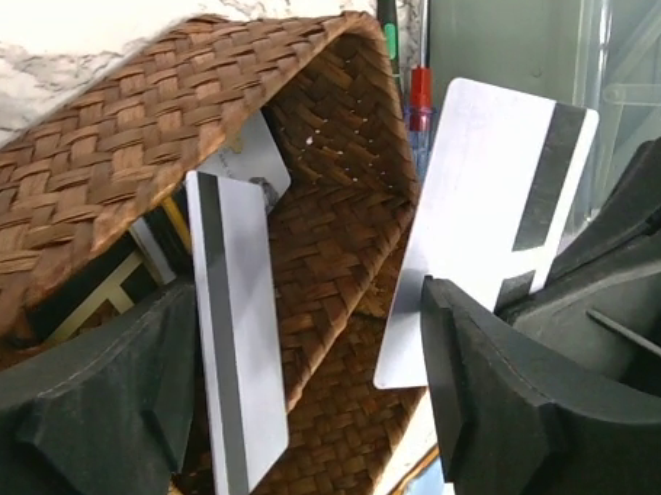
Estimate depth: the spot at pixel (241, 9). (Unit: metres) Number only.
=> 0.249
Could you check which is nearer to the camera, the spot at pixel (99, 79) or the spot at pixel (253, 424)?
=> spot at pixel (253, 424)
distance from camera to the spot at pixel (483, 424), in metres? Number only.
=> 0.097
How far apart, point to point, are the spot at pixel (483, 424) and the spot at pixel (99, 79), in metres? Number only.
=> 0.173
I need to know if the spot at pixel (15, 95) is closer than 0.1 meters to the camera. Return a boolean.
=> false
